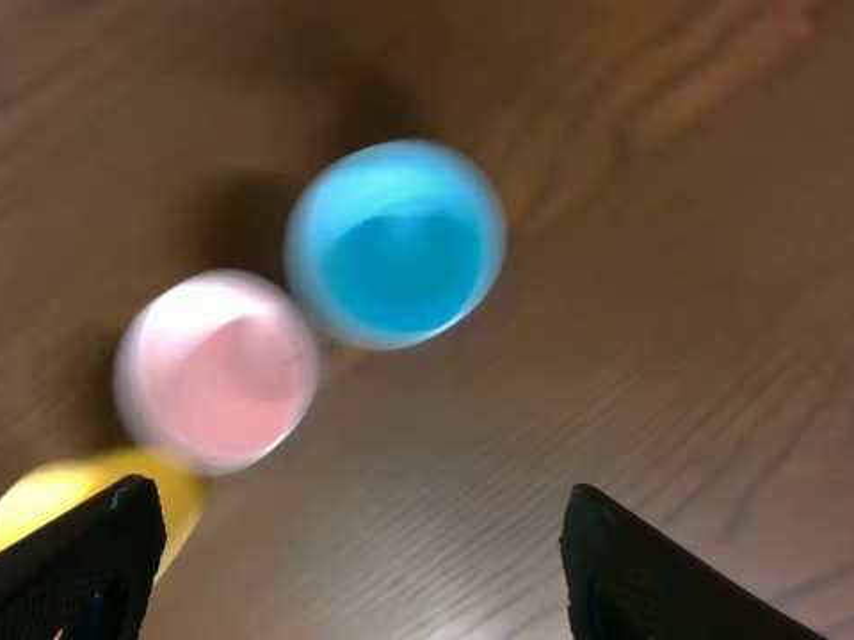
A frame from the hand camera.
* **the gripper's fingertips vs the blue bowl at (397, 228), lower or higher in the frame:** lower
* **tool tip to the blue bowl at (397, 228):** 0.157 metres
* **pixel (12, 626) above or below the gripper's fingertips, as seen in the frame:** below
